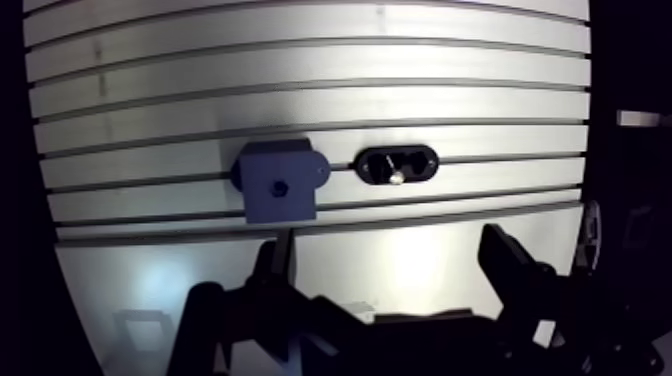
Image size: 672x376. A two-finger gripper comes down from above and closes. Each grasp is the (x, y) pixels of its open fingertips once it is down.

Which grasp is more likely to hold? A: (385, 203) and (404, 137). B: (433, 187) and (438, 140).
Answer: A

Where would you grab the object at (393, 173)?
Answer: [[399, 141], [400, 192]]

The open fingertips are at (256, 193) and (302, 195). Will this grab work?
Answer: No

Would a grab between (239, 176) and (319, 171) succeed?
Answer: Yes

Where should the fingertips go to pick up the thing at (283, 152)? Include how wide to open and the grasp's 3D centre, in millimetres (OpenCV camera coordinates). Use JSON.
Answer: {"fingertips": [[238, 181], [320, 177]], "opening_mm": 90, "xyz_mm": [-46, -13, 420]}

